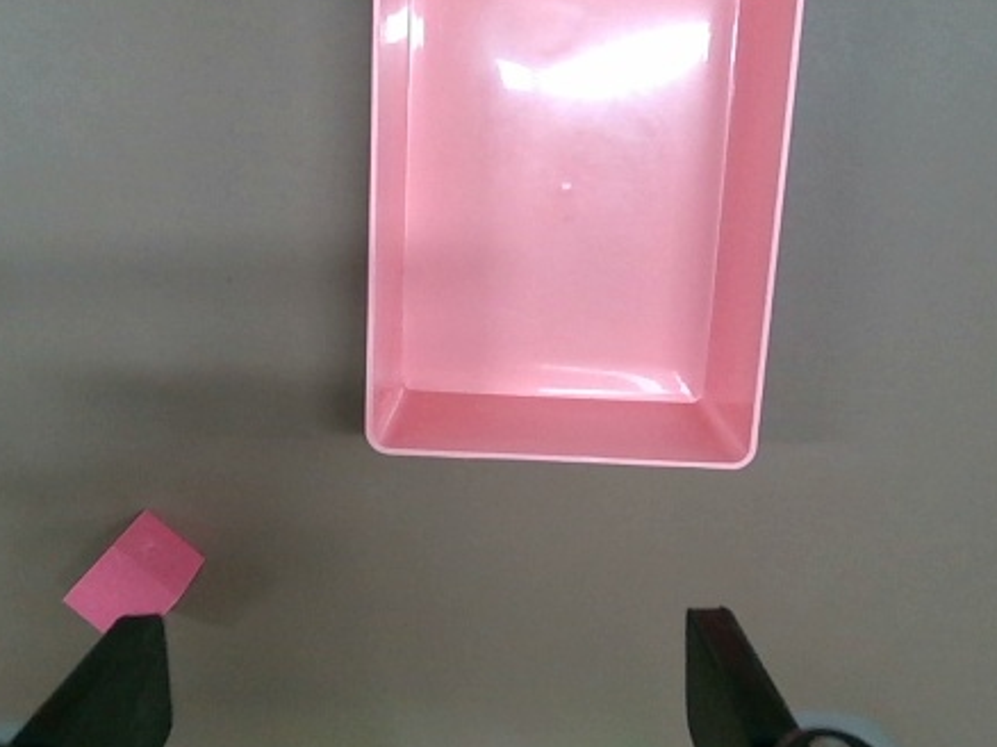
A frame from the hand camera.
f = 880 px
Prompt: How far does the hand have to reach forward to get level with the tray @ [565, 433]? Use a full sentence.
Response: The remaining forward travel before the fingers are even with the tray is 16.1 inches.

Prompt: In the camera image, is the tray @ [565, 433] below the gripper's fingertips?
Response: No.

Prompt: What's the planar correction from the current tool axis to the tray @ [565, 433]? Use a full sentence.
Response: The alignment correction needed for the tray @ [565, 433] in the gripper's frame is 2.6 inches right and 2.9 inches down.

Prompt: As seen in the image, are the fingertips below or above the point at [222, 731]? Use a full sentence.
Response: The fingertips appear above the point at [222, 731] in the image.

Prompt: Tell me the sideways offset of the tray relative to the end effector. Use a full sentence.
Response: The TCP must translate sideways to align with the tray, by 2.6 inches right.

